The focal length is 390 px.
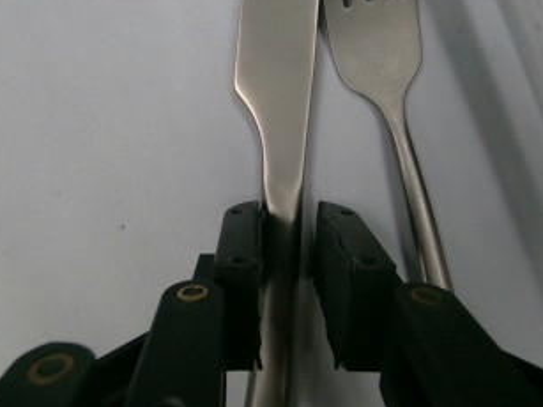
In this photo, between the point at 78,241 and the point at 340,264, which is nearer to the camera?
the point at 340,264

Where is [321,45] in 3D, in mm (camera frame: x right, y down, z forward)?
(13, -43, 104)

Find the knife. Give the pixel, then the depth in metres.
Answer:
(276, 98), 0.106 metres

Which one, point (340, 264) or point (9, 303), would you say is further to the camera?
point (9, 303)

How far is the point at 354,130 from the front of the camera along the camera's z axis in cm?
10.7

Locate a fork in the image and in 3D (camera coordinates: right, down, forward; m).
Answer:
(390, 89), at (0.032, -0.031, 0.105)

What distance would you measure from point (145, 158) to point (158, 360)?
0.226 ft

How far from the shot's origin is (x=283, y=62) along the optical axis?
0.344 feet

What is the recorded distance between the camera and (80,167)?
4.28 inches

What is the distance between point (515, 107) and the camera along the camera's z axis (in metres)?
0.107

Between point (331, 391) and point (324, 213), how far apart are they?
0.045 meters

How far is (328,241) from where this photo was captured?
83 mm

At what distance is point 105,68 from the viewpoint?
10.6 centimetres

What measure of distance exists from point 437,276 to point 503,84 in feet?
0.180

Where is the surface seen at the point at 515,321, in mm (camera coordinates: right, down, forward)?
(69, 33, 112)

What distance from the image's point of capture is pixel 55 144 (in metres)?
0.108

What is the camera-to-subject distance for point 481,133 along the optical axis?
0.107 metres
